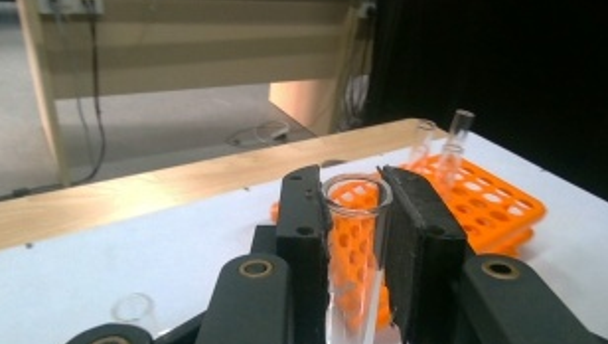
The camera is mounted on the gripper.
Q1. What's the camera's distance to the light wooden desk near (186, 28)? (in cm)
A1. 150.3 cm

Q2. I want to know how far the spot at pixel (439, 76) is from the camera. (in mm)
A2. 1459 mm

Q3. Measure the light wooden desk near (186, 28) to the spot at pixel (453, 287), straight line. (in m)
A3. 1.574 m

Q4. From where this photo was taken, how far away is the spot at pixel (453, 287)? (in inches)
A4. 3.1 in

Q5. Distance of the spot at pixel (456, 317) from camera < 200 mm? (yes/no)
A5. yes

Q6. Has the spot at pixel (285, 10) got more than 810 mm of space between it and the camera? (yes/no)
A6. yes

